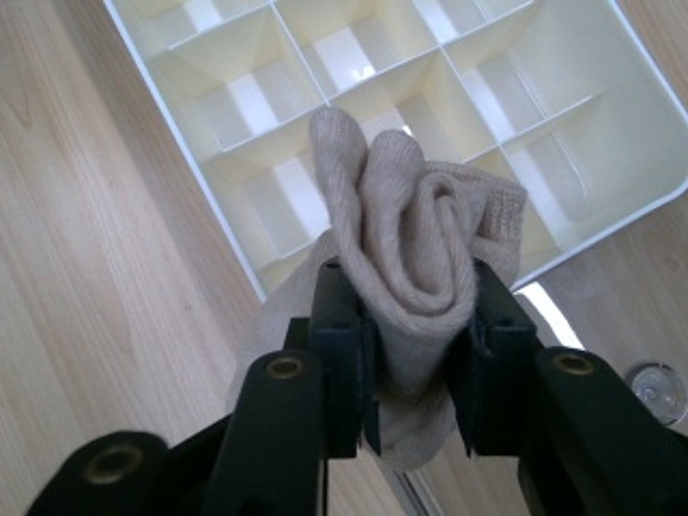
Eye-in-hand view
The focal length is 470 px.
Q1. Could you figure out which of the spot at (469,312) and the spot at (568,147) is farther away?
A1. The spot at (568,147), by depth.

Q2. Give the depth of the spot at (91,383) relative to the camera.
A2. Close to 10.0 inches.

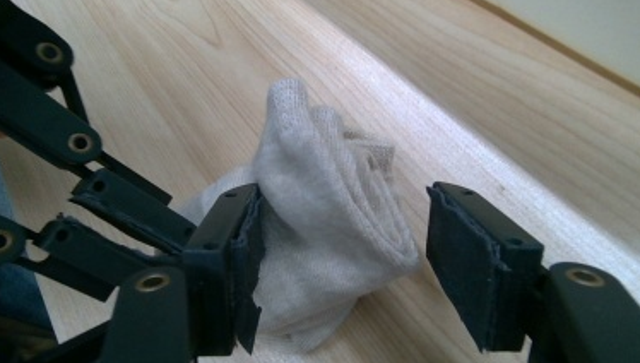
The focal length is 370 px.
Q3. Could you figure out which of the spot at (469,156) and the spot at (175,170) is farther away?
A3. The spot at (175,170), by depth.

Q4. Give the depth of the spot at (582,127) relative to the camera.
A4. Close to 4.9 inches.

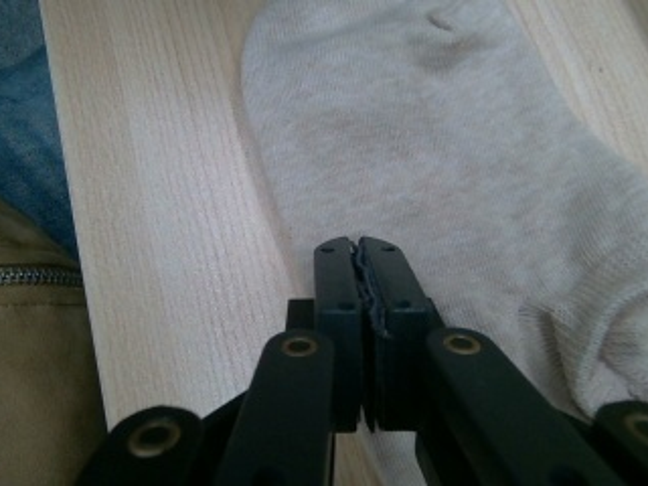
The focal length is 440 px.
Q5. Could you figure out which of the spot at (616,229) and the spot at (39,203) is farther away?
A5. The spot at (39,203), by depth.

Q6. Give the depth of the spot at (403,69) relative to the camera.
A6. Close to 5.0 inches.

